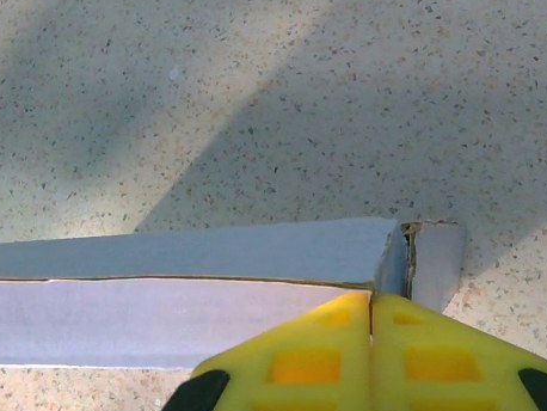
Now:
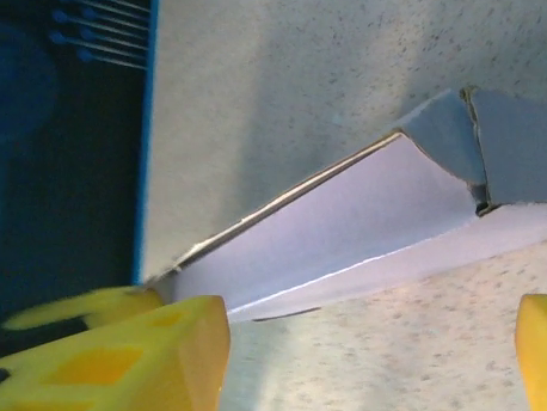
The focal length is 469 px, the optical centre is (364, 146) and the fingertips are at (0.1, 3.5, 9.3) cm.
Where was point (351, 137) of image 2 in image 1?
[186, 106]
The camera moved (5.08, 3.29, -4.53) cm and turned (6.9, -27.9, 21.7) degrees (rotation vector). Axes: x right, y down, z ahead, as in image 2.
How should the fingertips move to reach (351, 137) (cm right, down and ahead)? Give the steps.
Match in image 1: (186, 106)
Lens distortion: small
Without the rotation = (186, 106) rotated by (-6.9, 27.9, -21.7) degrees = (426, 186)
Shift in x = 426 − 351 = 75 px
Pixels from centre = 426 − 364 = 62 px
Depth = (focal length × move right − pixels from centre × move ahead) / shift = (469 × 5.08 − 62 × (-4.53)) / 75 = (2382.52 − (-280.86)) / 75 = 2663.38 / 75 = 35.5 cm
Right of the camera = (x − centre x) × depth / focal length = (351 − 364) × 35.5 / 469 = -1.0 cm
Down from the camera = (y − centre y) × depth / focal length = (137 − 146) × 35.5 / 469 = -0.7 cm
Offset = (right, down, depth) − fingertips = (-1.0, -0.7, 35.5) − (0.1, 3.5, 9.3) = (-1.1, -4.2, 26.2) cm
Would the fingertips close on that exact spot? no
